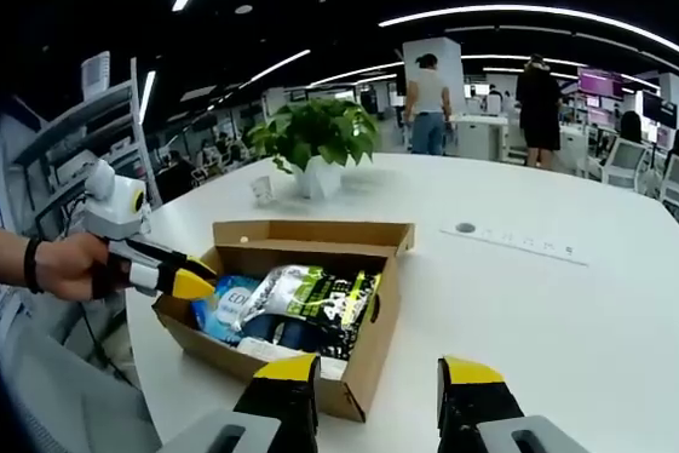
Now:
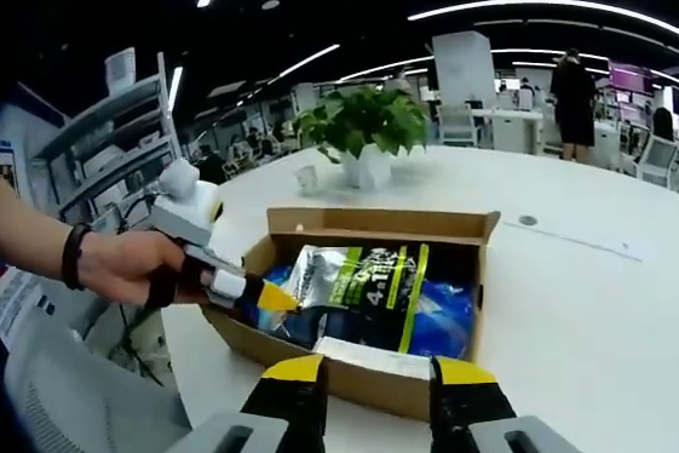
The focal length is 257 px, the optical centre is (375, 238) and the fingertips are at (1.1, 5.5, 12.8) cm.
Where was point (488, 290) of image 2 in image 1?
[411, 298]
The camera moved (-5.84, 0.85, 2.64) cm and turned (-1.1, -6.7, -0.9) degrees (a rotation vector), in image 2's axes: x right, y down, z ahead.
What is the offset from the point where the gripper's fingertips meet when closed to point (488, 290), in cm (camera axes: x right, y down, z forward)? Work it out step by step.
In image 1: (411, 298)
Lens distortion: too large to triangulate
Depth ≈ 30.7 cm
Right of the camera ≈ 14.7 cm
Down from the camera ≈ 6.7 cm
Offset = (right, down, depth) - fingertips = (14.7, 6.7, 30.7) - (1.1, 5.5, 12.8) = (13.6, 1.2, 17.9) cm
Between the fingers? no
